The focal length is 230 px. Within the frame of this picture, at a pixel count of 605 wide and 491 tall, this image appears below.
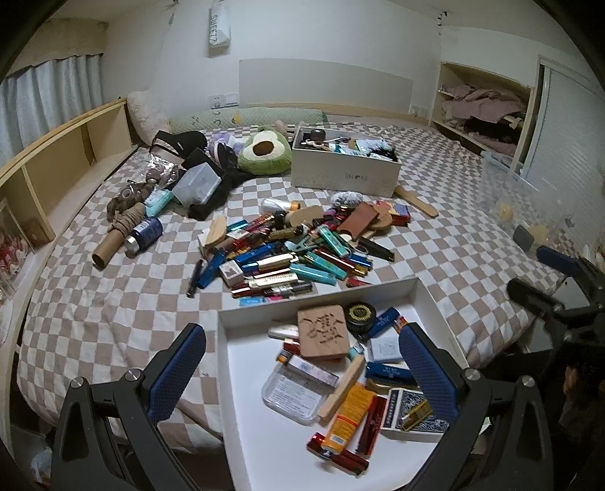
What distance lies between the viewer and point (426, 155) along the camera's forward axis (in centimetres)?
93.3

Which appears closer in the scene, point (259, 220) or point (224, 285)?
point (224, 285)

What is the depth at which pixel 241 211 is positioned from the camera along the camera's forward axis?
1.790ft

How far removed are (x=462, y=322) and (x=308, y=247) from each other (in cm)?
31.6

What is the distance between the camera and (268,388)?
0.838 feet

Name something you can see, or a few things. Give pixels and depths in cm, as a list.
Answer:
- white tray (265, 453): 19.9 cm

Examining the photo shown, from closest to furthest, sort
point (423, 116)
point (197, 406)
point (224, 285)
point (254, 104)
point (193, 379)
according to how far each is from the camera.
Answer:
point (197, 406)
point (193, 379)
point (224, 285)
point (254, 104)
point (423, 116)

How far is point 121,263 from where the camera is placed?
1.240ft

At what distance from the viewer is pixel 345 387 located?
9.67 inches

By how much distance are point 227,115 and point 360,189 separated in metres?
0.918

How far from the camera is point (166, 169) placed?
574mm

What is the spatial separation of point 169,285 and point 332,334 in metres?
0.287

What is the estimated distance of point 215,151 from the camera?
596 mm

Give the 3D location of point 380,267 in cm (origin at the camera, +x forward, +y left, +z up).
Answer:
(42.2, -15.2, -1.6)

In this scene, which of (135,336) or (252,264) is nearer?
(135,336)

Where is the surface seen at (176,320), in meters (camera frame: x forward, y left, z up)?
(0.314, 0.191, -0.094)

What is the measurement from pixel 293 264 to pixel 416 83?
1.668 meters

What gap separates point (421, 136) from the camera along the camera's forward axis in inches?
44.95
